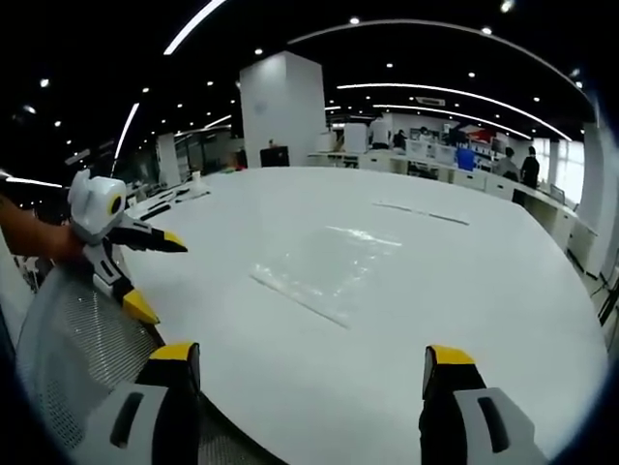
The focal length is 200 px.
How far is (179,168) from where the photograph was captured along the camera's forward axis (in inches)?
170.97

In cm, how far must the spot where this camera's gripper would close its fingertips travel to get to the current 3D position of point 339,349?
7.9

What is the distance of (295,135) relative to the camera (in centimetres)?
245.6

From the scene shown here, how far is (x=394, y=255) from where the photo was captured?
32.8 centimetres

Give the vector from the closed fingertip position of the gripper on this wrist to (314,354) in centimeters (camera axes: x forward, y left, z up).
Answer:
(5.7, 0.7, -5.1)

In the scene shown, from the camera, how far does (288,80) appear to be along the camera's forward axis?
205.4cm

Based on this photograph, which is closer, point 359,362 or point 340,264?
point 359,362

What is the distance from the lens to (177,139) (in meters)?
4.06

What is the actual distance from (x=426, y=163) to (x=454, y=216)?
1808 millimetres

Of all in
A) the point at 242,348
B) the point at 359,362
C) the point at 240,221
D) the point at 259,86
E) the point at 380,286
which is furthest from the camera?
the point at 259,86

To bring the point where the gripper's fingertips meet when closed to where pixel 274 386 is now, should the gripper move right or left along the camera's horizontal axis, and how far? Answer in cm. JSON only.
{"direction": "left", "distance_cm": 4.4}

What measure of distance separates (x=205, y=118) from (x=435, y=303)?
6.09 metres

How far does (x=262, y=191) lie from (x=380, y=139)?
3320 millimetres

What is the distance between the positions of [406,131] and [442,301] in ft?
19.81

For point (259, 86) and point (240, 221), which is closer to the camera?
point (240, 221)

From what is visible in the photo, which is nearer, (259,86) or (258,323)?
(258,323)

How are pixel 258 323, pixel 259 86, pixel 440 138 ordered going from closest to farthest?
pixel 258 323 → pixel 259 86 → pixel 440 138

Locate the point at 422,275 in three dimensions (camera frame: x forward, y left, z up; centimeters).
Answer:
(27.4, -16.9, -4.2)

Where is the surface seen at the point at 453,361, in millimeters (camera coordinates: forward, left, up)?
(74, -74, -59)

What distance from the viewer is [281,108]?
2.27 m

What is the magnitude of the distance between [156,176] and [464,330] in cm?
616.4

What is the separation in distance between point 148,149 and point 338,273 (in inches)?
238.55

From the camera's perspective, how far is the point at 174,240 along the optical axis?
0.28m

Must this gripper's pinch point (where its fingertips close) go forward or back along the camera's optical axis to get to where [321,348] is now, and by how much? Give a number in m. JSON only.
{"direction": "forward", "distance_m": 0.062}

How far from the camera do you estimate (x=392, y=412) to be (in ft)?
0.40

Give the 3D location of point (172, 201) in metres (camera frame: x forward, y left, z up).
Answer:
(0.840, 0.690, 0.229)

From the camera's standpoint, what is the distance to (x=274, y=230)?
0.44 m
